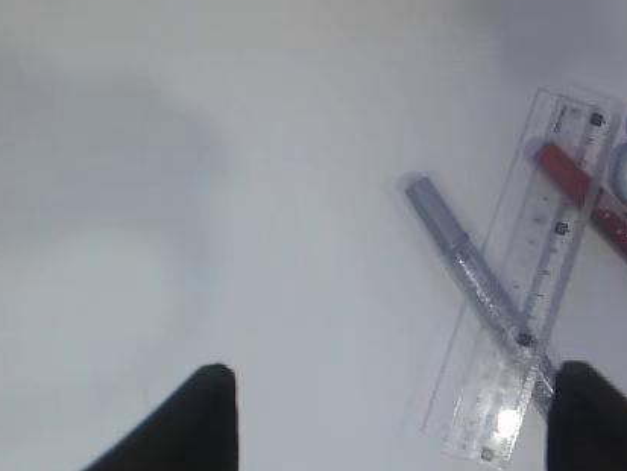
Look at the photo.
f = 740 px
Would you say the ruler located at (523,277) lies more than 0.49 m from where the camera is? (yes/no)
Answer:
no
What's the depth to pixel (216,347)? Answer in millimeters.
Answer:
321
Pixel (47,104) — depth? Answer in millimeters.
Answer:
320
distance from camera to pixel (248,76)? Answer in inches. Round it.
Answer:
13
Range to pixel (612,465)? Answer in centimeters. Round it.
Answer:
9
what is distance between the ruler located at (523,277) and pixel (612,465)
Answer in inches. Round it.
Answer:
9
